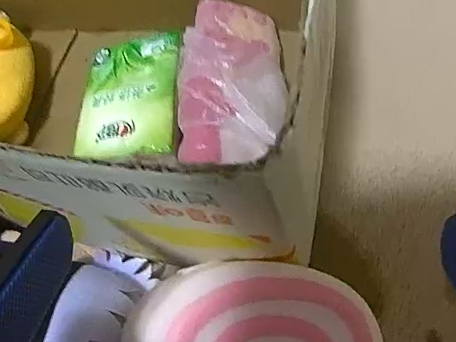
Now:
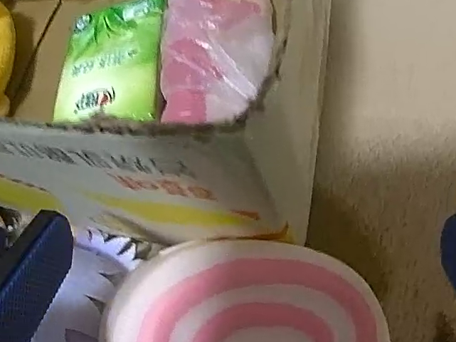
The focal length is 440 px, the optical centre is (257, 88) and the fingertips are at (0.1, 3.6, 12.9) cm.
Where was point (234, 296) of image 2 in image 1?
[247, 310]
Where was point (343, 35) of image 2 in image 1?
[345, 70]
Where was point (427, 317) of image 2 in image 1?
[419, 333]
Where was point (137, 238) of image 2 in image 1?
[153, 259]
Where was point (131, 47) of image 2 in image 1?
[150, 82]
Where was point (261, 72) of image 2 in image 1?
[274, 113]
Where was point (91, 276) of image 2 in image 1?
[111, 293]
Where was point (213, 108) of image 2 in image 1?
[226, 142]
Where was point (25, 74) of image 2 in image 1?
[44, 102]
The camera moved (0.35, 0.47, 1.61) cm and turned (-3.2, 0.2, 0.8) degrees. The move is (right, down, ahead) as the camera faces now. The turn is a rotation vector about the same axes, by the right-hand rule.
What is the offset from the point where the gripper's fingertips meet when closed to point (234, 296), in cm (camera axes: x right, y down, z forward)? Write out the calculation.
Match in image 1: (247, 310)
Lens distortion: too large to triangulate
Depth ≈ 9.8 cm
Right of the camera ≈ -0.5 cm
Down from the camera ≈ 5.0 cm
From the fingertips = (right, down, depth) − fingertips = (-0.5, 5.0, 9.8) − (0.1, 3.6, 12.9) = (-0.6, 1.4, -3.1) cm
Between the fingers? maybe
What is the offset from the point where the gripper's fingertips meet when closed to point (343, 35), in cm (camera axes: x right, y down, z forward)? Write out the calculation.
Match in image 1: (345, 70)
Lens distortion: small
With the camera's turn undone = (345, 70) rotated by (3.2, -0.2, -0.8) degrees = (343, 44)
Shift in y = 44 − 35 = 9 px, too small to triangulate
Depth ≈ 22.2 cm
Right of the camera ≈ 4.5 cm
Down from the camera ≈ -2.7 cm
From the fingertips = (right, down, depth) − fingertips = (4.5, -2.7, 22.2) − (0.1, 3.6, 12.9) = (4.4, -6.3, 9.3) cm
Between the fingers? no
